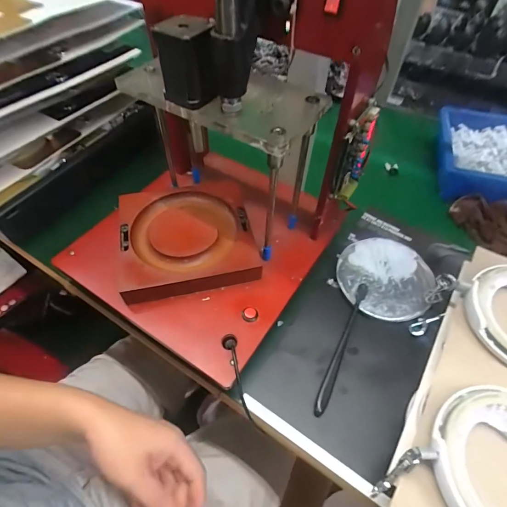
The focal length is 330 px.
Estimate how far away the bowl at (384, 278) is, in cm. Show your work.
Edges: (335, 278), (435, 278)
True size across the line of sight ≈ 14.0 cm
Size in the image = 435 - 335 = 100 px
Distance = focal length × true size / size in the image = 330 × 14.0 / 100 = 46.2 cm
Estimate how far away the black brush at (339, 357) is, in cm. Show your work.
Edges: (365, 284), (315, 416)
True size across the line of sight ≈ 17.2 cm
Size in the image = √((365 - 315)² + (416 - 284)²) = 141 px
Distance = focal length × true size / size in the image = 330 × 17.2 / 141 = 40.3 cm
